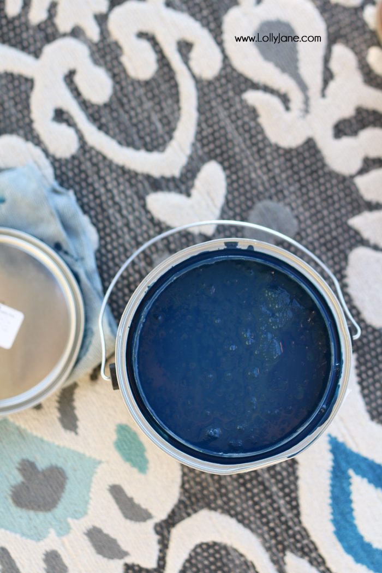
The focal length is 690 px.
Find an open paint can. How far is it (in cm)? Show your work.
Location: (232, 351)
Opposite edges: (125, 401), (345, 303)
Span in the image = √((345 − 125)² + (401 − 303)²) = 241 px
Physical span ≈ 16.7 cm
Distance from the camera = focal length × physical span ÷ span in the image = 690 × 16.7 ÷ 241 = 47.8 cm
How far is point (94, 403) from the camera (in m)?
0.595
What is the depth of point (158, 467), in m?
0.595
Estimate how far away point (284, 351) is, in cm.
48.1
